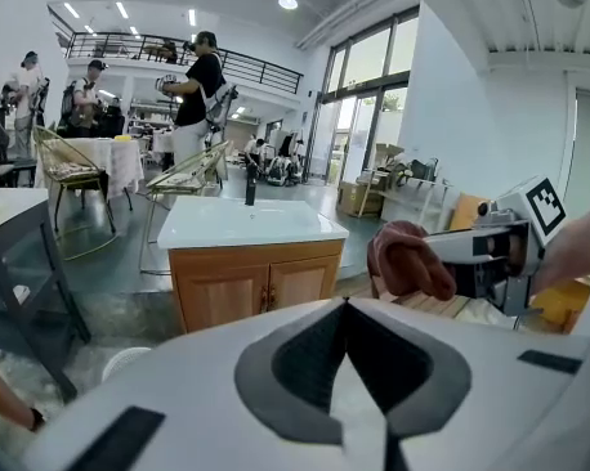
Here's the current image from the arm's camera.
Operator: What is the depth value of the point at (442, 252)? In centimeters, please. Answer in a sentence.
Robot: The point at (442, 252) appears at a camera distance of 16.2 cm.
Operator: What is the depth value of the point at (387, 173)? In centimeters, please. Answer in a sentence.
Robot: The point at (387, 173) appears at a camera distance of 224.7 cm.
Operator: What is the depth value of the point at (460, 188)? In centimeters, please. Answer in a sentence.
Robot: The point at (460, 188) appears at a camera distance of 183.0 cm.
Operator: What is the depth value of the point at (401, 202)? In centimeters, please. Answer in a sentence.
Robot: The point at (401, 202) appears at a camera distance of 233.4 cm.
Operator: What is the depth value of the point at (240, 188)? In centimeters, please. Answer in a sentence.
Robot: The point at (240, 188) appears at a camera distance of 339.3 cm.
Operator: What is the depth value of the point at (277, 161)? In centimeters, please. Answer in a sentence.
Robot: The point at (277, 161) appears at a camera distance of 422.4 cm.
